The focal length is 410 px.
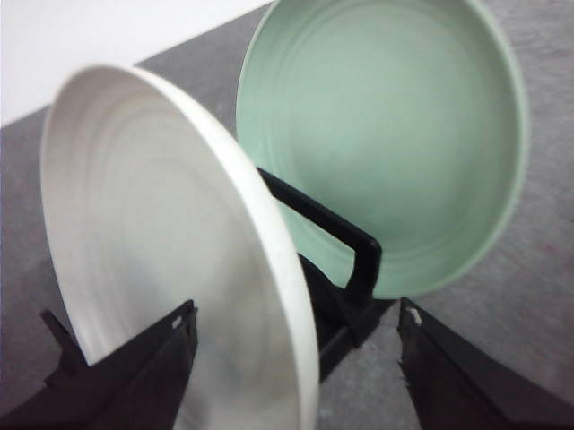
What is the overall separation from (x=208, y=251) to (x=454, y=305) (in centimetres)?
19.1

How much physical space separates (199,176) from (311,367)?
89mm

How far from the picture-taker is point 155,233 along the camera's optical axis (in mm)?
204

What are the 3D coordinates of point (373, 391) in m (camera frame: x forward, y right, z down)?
(0.253, 0.046, 0.109)

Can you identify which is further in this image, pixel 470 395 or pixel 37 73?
pixel 37 73

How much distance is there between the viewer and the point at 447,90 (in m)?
0.227

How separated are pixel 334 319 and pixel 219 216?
12.9 centimetres

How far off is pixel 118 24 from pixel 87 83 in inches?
16.47

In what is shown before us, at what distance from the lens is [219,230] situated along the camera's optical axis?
167mm

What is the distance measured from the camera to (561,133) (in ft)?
1.312

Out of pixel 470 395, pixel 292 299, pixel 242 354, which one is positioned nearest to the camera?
pixel 470 395

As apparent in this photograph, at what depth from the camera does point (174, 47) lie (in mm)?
592

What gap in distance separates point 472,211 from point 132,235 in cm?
18.4

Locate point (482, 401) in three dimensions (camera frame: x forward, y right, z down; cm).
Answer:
(7.8, 3.5, 3.6)

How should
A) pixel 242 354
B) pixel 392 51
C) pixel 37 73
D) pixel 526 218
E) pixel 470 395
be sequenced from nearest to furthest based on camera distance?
pixel 470 395, pixel 242 354, pixel 392 51, pixel 526 218, pixel 37 73

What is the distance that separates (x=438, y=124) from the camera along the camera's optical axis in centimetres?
23.6

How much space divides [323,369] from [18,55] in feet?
1.581

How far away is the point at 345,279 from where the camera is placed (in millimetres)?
272

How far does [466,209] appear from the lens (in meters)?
0.227

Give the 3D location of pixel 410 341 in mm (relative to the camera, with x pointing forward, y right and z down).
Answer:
(112, 30, 35)

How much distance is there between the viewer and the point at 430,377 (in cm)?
10.0

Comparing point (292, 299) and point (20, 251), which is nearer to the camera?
point (292, 299)

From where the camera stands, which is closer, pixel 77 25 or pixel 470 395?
pixel 470 395
